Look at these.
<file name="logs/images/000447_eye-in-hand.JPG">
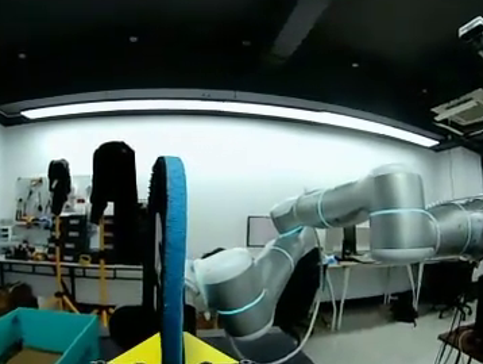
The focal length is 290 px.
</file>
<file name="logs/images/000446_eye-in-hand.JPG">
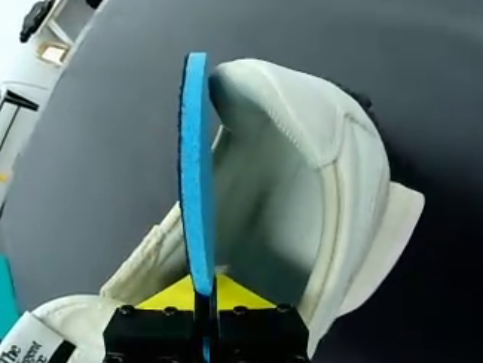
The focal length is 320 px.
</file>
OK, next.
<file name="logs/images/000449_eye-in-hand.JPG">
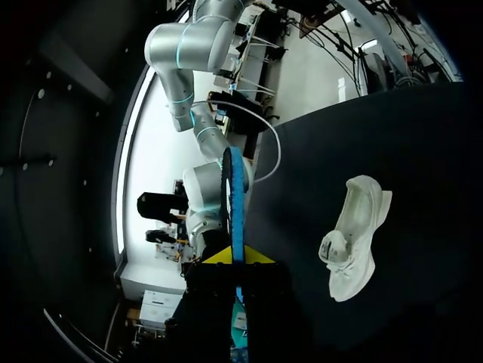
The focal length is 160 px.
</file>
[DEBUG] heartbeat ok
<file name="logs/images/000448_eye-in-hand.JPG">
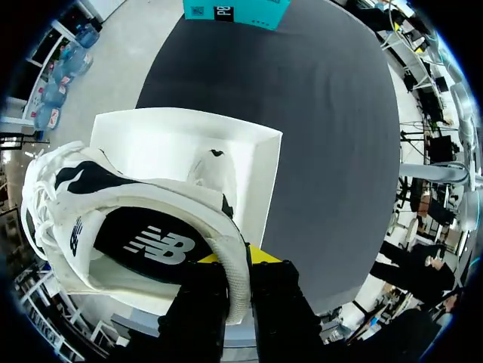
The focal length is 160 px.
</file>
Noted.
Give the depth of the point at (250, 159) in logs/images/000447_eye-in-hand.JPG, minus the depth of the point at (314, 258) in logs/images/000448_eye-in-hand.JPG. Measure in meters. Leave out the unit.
3.11

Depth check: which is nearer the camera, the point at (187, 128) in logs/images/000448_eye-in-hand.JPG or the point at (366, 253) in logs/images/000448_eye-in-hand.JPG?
point at (187, 128) in logs/images/000448_eye-in-hand.JPG

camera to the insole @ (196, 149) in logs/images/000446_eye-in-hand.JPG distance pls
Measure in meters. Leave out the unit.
0.09

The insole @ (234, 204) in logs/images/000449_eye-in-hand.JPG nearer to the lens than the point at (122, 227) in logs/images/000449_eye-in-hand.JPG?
Yes.

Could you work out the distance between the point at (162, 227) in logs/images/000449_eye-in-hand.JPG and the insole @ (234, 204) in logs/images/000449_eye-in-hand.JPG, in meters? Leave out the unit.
3.51

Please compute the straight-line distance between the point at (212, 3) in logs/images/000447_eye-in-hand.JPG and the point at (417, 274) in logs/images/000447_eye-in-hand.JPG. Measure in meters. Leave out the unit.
4.22

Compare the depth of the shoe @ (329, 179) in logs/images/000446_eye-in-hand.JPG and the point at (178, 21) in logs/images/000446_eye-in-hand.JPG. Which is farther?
point at (178, 21) in logs/images/000446_eye-in-hand.JPG

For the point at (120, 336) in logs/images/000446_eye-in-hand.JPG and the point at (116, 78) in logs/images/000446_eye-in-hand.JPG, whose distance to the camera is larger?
point at (116, 78) in logs/images/000446_eye-in-hand.JPG

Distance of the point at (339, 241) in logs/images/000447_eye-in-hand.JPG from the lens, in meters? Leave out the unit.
3.53

